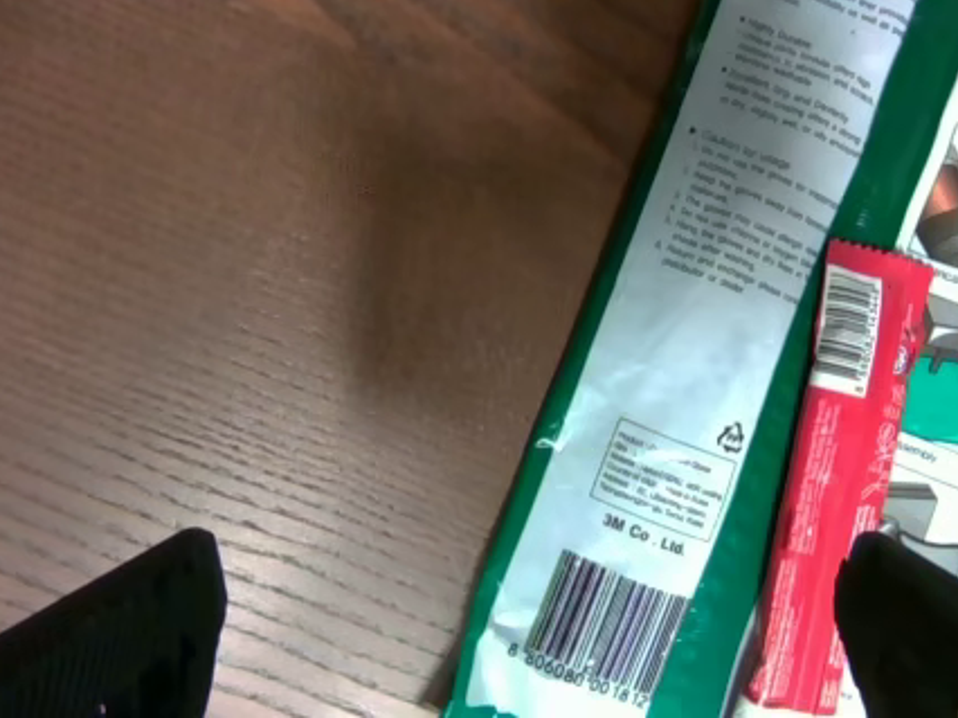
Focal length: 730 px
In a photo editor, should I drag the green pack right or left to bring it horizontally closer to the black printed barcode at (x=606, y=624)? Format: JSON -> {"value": "left"}
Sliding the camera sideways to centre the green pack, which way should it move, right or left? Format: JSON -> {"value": "right"}
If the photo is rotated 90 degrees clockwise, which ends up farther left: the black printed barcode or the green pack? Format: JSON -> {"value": "the black printed barcode"}
